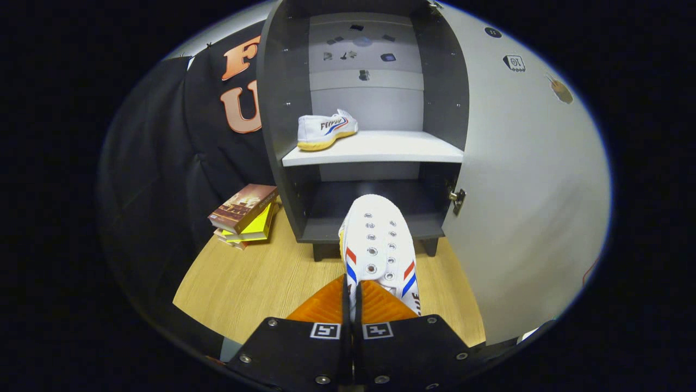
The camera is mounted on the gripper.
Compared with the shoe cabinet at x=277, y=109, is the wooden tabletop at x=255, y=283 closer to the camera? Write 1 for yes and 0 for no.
0
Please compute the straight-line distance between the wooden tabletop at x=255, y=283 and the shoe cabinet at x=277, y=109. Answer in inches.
18.8 inches
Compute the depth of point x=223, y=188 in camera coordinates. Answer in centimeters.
77.2 centimeters
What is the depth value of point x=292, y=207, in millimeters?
332 millimeters
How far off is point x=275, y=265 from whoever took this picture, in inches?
17.6 inches
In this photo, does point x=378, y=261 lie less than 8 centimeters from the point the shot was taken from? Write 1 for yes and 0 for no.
0
